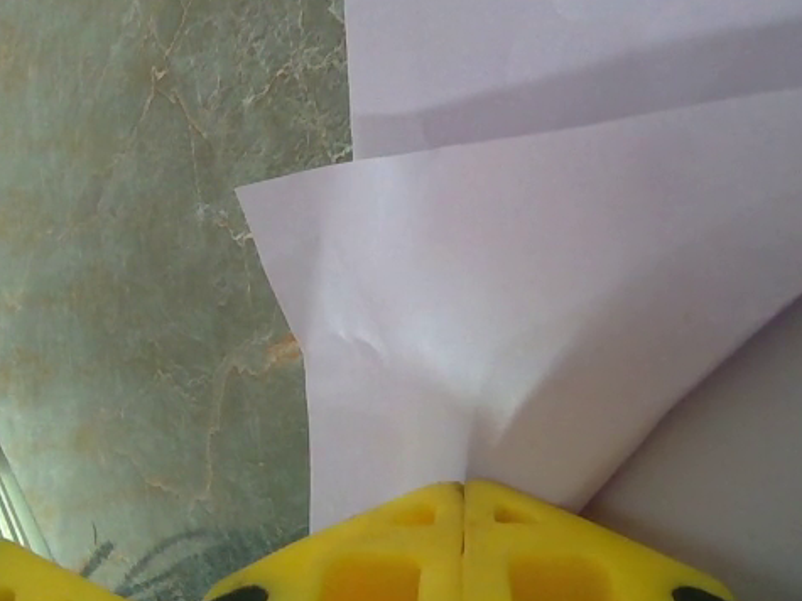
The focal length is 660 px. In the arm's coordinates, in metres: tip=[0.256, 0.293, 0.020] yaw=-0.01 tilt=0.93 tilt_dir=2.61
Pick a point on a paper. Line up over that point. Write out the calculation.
Paper: pixel (728, 59)
Spot straight below the gripper: (496, 505)
Offset right in the image ≈ 0.035 m
Offset up in the image ≈ 0.057 m
Image right, in the arm's axes = (cos(yaw), sin(yaw)) = (cos(-0.01), sin(-0.01)) = (1.000, -0.010)
Image up, in the arm's axes = (-sin(yaw), cos(yaw)) = (0.010, 1.000)
Move = offset right × image right + offset up × image up = 0.035 × (1.000, -0.010) + 0.057 × (0.010, 1.000) = (0.036, 0.057) m
New position = tip + move = (0.256, 0.293) + (0.036, 0.057) = (0.292, 0.350) m
Length of the move = √(0.036² + 0.057²) = 0.067 m
Lined up to begin with (within 0.02 m)? 0.067 ≥ 0.02, so no
